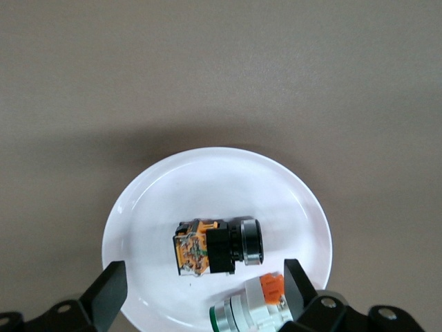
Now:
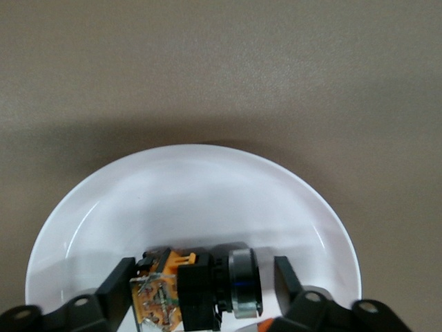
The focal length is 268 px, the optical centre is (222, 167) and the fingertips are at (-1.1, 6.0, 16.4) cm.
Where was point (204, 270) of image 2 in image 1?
[224, 232]
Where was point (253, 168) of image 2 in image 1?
[258, 163]
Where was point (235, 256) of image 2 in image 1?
[245, 224]
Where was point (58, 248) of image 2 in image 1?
[122, 217]
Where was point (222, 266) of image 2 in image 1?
[236, 230]
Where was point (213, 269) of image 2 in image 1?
[229, 232]
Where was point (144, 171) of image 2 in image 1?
[181, 166]
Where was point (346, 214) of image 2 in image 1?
[324, 197]
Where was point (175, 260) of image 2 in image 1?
[204, 226]
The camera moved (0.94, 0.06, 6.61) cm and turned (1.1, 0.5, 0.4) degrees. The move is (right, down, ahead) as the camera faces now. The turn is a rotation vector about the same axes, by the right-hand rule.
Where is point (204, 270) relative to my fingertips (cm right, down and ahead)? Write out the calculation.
Same point in image 1: (224, 232)
Lens distortion: small
With the camera's turn undone = (224, 232) rotated by (-1.1, -0.5, -0.4) degrees = (222, 237)
Parallax in y = 237 − 270 = -33 px
Pixels from centre = 237 − 167 = 70 px
Depth = (focal length × move down − pixels from centre × move ahead) / parallax = (268 × 0.06 − 70 × 6.61) / (-33) = (16.08 − 462.7) / (-33) = -446.62 / (-33) = 13.5 cm
Right of the camera = (x − centre x) × depth / focal length = (204 − 222) × 13.5 / 268 = -0.9 cm
Down from the camera = (y − centre y) × depth / focal length = (270 − 167) × 13.5 / 268 = 5.2 cm
Offset = (right, down, depth) − fingertips = (-0.9, 5.2, 13.5) − (-1.1, 6.0, 16.4) = (0.2, -0.8, -2.9) cm
Is that point where the fingertips would close? maybe
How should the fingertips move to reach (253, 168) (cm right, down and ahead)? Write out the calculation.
Same point in image 1: (258, 163)
Lens distortion: small
With the camera's turn undone = (258, 163) rotated by (-1.1, -0.5, -0.4) degrees = (256, 168)
Parallax in x = 256 − 253 = 3 px, too small to triangulate
Estimated depth ≈ 14.6 cm
Right of the camera = (x − centre x) × depth / focal length = (253 − 222) × 14.6 / 268 = 1.7 cm
Down from the camera = (y − centre y) × depth / focal length = (168 − 167) × 14.6 / 268 = 0.1 cm
Offset = (right, down, depth) − fingertips = (1.7, 0.1, 14.6) − (-1.1, 6.0, 16.4) = (2.8, -5.9, -1.8) cm
Is that point where the fingertips would close? no
